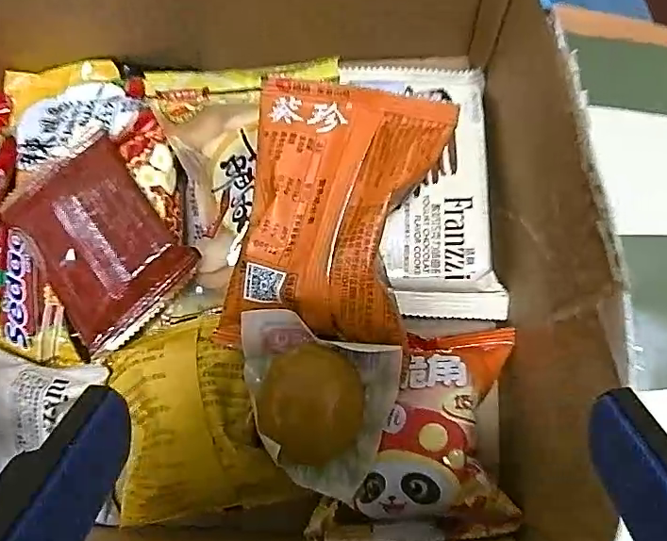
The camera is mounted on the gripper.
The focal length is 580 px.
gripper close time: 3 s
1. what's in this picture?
A robot gripper's view down into a cardboard box full of individually wrapped snacks.
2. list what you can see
Assorted snack packs, a cardboard box and two dark gripper fingertips.
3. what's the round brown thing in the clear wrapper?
a wrapped round brown snack
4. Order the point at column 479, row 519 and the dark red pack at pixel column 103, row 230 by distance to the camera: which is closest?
the point at column 479, row 519
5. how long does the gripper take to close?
It takes 3 s to close.
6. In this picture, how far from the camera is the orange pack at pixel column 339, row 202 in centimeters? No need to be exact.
22 centimetres
